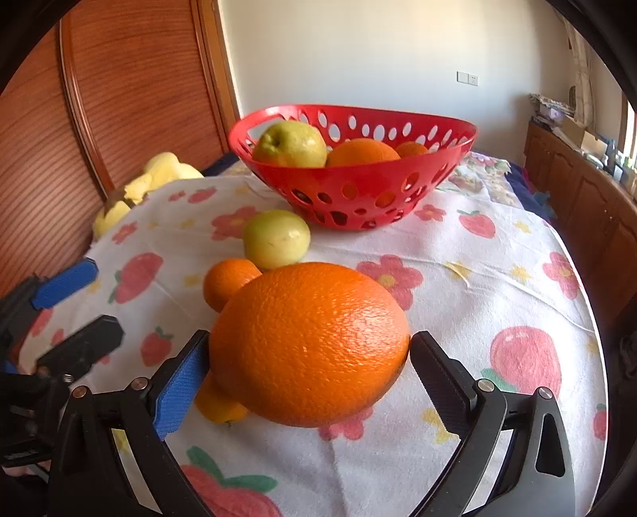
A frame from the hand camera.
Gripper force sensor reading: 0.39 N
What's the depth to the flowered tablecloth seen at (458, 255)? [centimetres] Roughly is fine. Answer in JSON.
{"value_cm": 20}
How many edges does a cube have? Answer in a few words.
Twelve edges
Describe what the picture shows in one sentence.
A black gripper is positioned around a large orange on a cloth printed with fruit and flowers, with more fruit and a red basket behind it in a room with wooden furniture.
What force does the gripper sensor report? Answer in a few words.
0.39 N
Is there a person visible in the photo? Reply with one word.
No
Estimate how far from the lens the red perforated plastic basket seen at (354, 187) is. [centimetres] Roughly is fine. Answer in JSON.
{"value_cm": 16}
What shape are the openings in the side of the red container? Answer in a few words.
Rounded ovals
